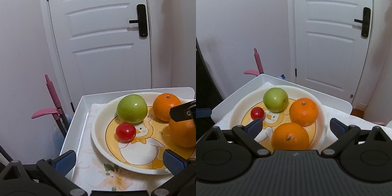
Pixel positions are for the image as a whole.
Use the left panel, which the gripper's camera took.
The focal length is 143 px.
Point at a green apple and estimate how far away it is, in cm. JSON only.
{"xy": [132, 109], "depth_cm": 24.0}
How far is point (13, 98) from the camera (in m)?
0.588
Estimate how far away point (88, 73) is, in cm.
114.0
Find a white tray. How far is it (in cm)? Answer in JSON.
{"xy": [76, 134], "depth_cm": 23.1}
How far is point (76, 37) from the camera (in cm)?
94.9
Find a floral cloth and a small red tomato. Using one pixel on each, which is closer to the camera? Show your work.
Floral cloth: at (94, 170), depth ≈ 19.3 cm
Small red tomato: at (126, 132), depth ≈ 22.0 cm
Depths: 19.3 < 22.0
Closer to the camera: floral cloth
